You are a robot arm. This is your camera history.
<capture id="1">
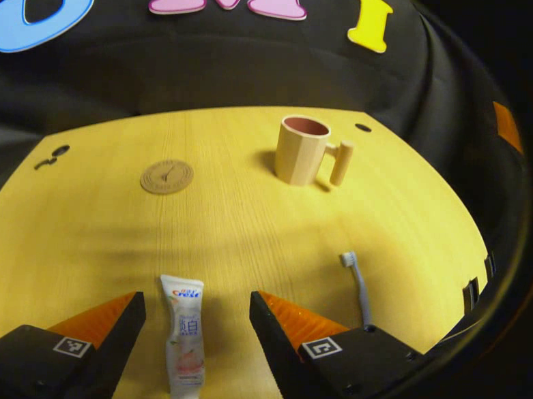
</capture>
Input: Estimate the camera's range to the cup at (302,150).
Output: The camera is 322 millimeters from the cup at (302,150).
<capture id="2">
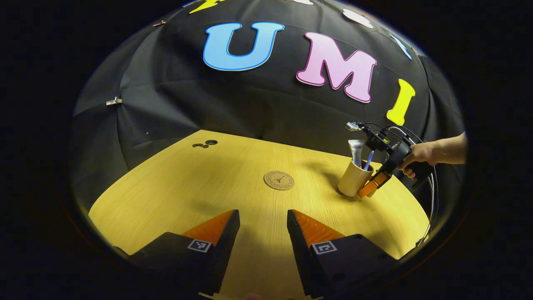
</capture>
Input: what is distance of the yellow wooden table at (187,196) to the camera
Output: 247 millimeters, roughly.
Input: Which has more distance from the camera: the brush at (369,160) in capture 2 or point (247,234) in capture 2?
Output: I'd go with the brush at (369,160) in capture 2.
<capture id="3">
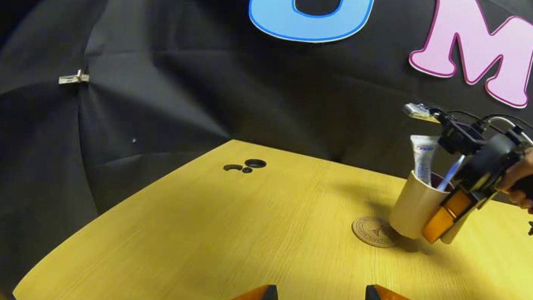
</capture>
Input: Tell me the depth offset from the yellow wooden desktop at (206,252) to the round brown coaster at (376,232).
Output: Depth difference is 71 millimeters.
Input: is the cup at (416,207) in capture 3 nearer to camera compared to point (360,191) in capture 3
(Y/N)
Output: Y
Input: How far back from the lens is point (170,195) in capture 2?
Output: Around 230 millimeters.
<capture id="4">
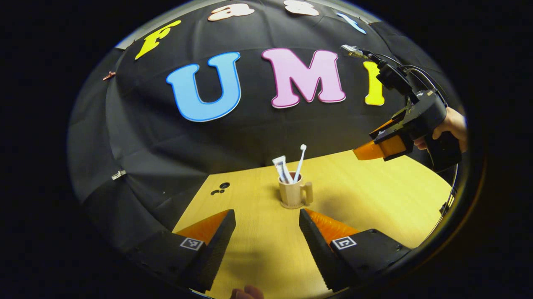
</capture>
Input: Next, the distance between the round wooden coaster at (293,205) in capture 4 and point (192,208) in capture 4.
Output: The distance is about 390 millimeters.
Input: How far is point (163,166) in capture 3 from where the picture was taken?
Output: 690 millimeters or so.
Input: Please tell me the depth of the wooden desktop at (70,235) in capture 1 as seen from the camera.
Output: That's 212 millimeters.
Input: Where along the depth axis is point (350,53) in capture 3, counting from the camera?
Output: 486 millimeters, roughly.
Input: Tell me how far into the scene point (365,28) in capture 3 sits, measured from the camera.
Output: Looks like 445 millimeters.
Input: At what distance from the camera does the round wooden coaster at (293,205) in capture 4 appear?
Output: It's about 398 millimeters away.
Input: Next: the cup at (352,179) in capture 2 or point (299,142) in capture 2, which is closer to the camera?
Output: The cup at (352,179) in capture 2 is closer to the camera.
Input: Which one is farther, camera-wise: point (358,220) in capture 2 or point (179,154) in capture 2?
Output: Point (179,154) in capture 2 is further away.
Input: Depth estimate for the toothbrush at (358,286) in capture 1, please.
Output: The toothbrush at (358,286) in capture 1 sits about 253 millimeters away.
